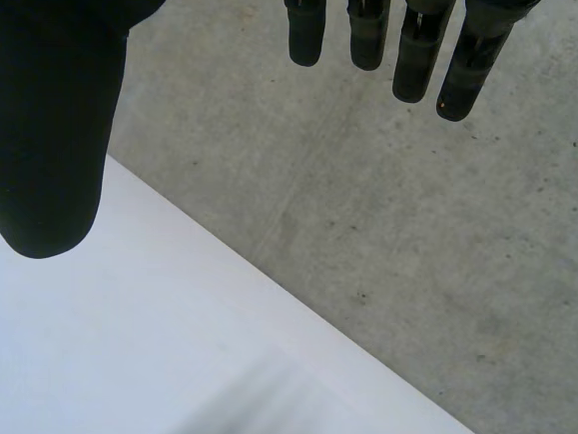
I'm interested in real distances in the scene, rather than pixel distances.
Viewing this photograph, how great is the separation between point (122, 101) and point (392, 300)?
0.709 m

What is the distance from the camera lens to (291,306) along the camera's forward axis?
2.245 feet

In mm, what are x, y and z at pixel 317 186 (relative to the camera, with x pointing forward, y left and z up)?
(705, -52, 55)

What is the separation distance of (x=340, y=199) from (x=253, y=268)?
8.22 inches

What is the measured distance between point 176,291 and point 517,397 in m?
0.537

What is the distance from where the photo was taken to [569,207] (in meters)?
0.560

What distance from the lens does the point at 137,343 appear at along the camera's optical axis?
0.422 m

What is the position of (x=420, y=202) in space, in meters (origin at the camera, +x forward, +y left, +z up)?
(0.638, -0.214, 0.024)

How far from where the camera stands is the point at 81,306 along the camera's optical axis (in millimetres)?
434

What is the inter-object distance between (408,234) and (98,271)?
1.528 feet

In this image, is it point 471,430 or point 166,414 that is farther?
point 471,430

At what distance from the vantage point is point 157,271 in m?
0.566

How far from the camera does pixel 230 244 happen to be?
778 millimetres

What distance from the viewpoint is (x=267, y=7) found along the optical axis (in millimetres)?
724

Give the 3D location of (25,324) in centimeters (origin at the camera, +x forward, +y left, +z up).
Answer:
(37.9, 25.4, -10.4)

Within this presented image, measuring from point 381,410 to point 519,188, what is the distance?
14.94 inches

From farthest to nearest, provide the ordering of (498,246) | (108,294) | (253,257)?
(253,257)
(498,246)
(108,294)

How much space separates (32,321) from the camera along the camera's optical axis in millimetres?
386

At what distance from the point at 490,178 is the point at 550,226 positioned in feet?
0.353

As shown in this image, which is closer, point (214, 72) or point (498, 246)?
point (498, 246)

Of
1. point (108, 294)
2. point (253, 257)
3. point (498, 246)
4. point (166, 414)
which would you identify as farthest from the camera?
point (253, 257)

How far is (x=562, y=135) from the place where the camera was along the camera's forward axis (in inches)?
21.97

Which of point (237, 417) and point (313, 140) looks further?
point (313, 140)
